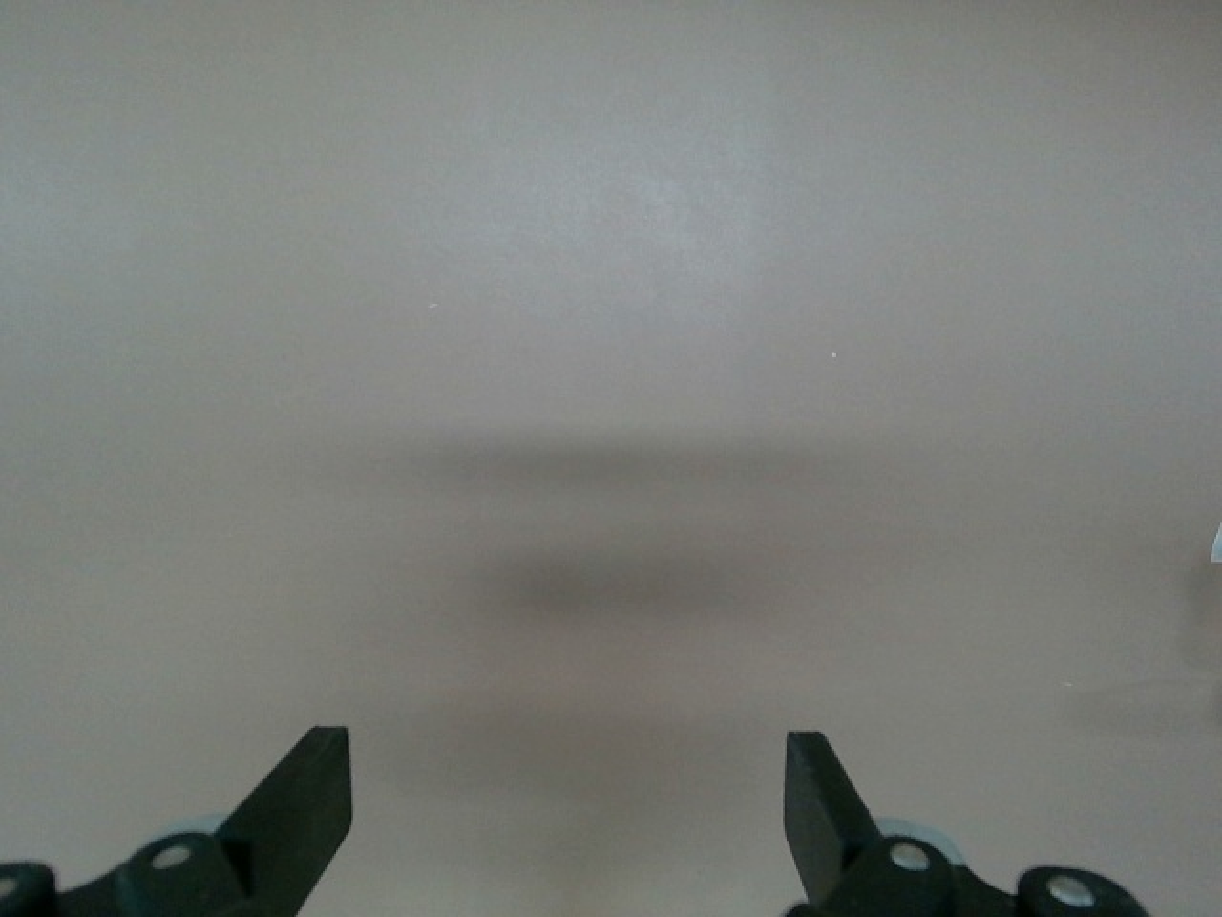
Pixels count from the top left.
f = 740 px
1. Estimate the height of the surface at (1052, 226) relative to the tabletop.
0.0 cm
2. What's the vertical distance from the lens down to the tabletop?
51.7 cm
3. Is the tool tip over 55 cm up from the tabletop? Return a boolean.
false
